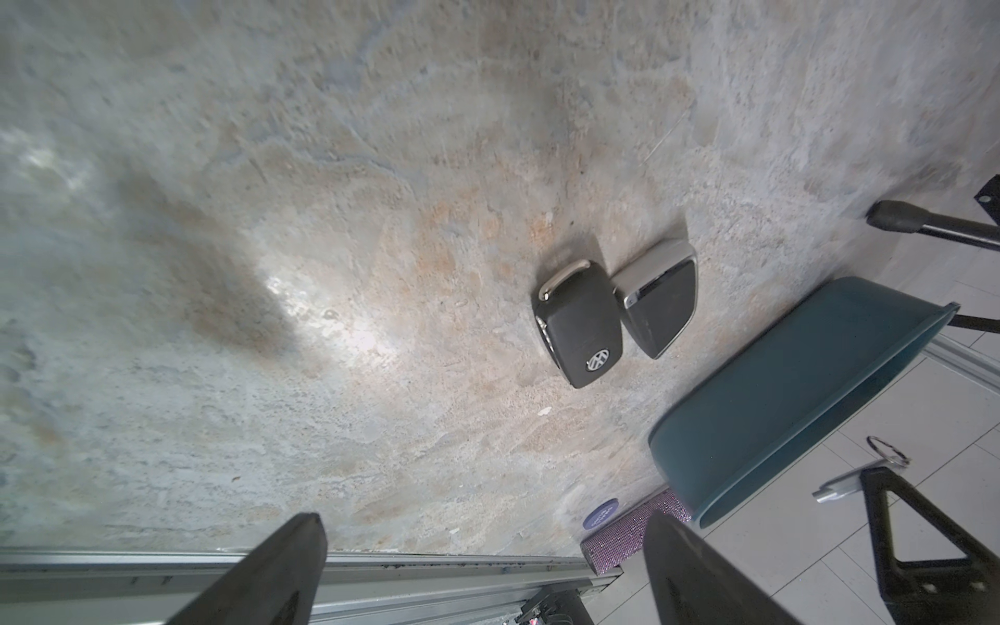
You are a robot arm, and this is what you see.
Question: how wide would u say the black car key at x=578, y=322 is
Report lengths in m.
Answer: It measures about 0.03 m.

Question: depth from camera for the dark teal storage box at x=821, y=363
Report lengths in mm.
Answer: Close to 255 mm.

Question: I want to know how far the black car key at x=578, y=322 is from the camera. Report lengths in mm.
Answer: 140 mm from the camera.

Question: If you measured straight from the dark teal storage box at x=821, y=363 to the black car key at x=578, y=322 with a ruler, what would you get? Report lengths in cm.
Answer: Looks like 24 cm.

